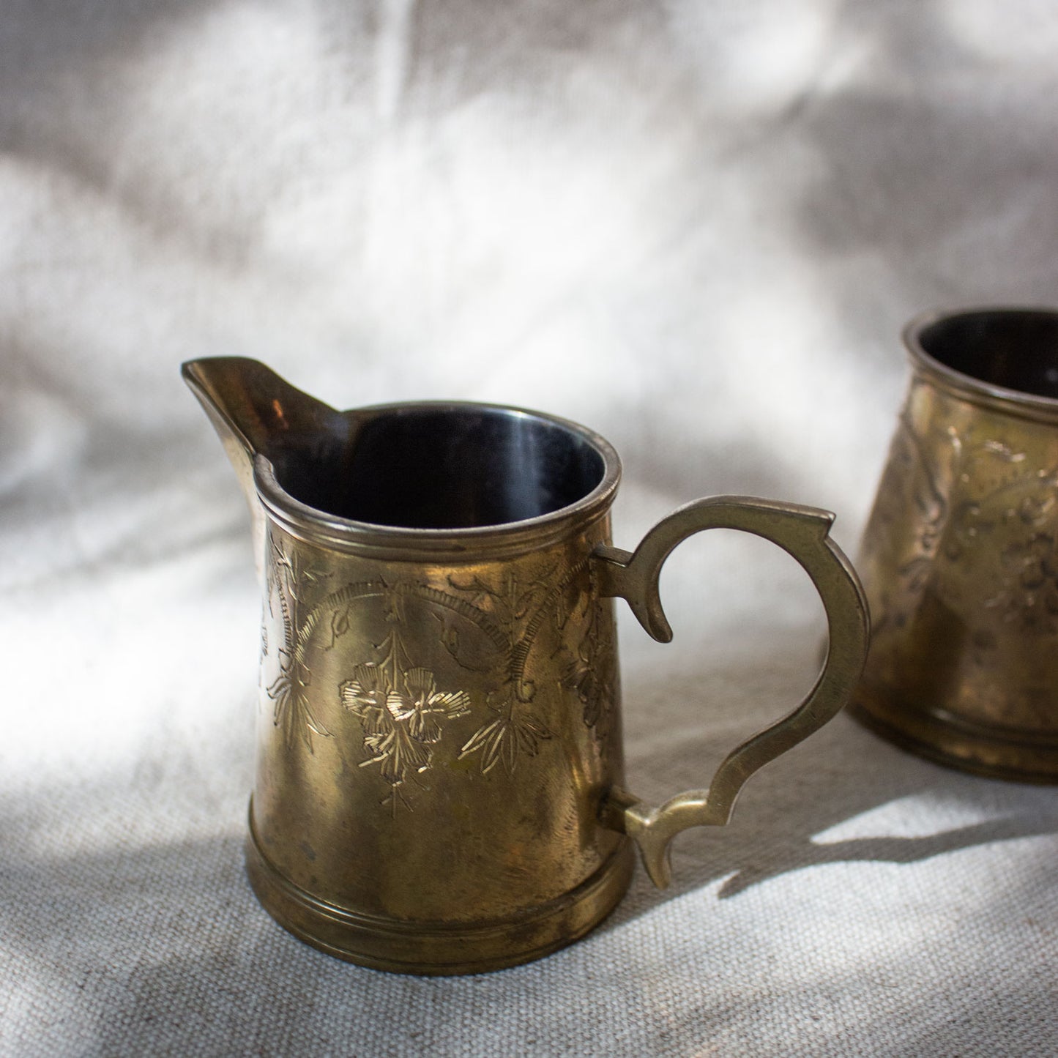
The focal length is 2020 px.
What is the maximum extent of the pitcher handle?
A: 2.8 in B: 1.4 in
A
Along whichever side is longest, how long is the pitcher rim at (440,537)?
A: 3.6 in B: 2.4 in
B
Would the pitcher handle make it through a 0.8 in-wide passage?
A: No B: Yes
A
Give the 3D distance separating the brass creamer pitcher at (465,670) and the pitcher rim at (440,537).
A: 1.0 in B: 2.1 in
A
